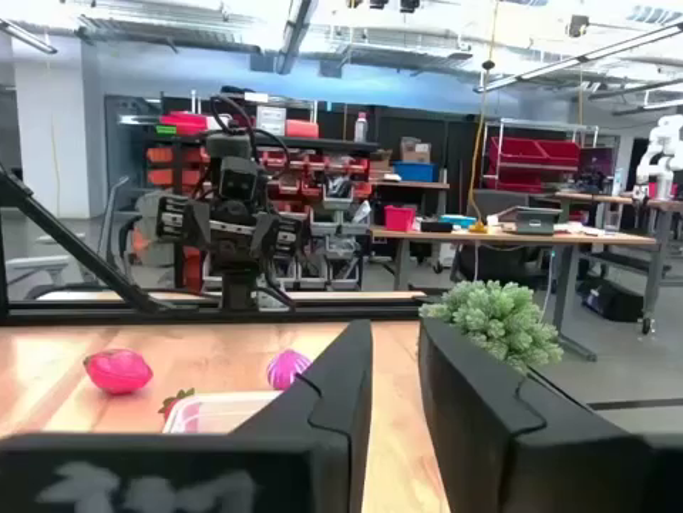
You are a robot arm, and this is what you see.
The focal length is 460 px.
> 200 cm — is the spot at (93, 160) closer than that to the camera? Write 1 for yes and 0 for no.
0
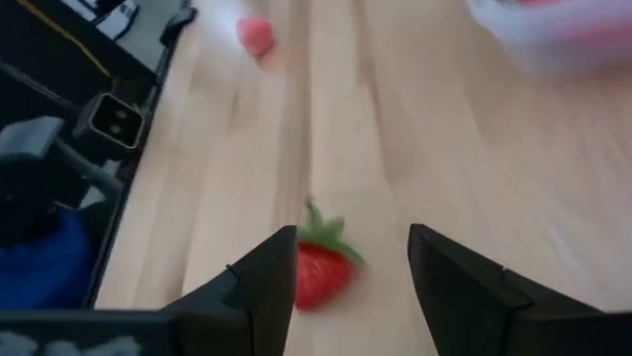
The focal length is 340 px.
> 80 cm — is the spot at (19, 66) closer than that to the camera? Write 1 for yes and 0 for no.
0
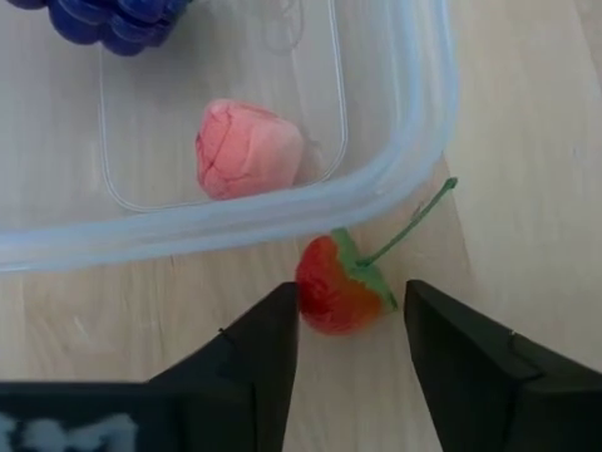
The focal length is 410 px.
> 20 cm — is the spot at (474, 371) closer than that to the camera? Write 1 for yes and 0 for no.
1
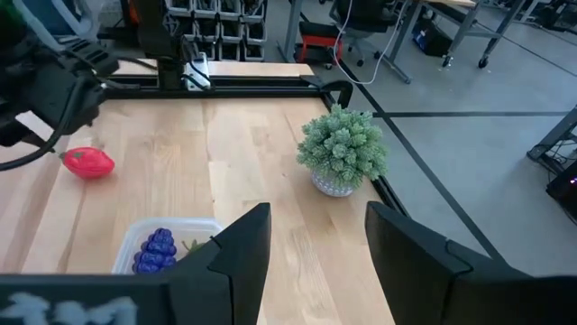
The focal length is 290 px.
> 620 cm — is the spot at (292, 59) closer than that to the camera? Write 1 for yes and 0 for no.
1
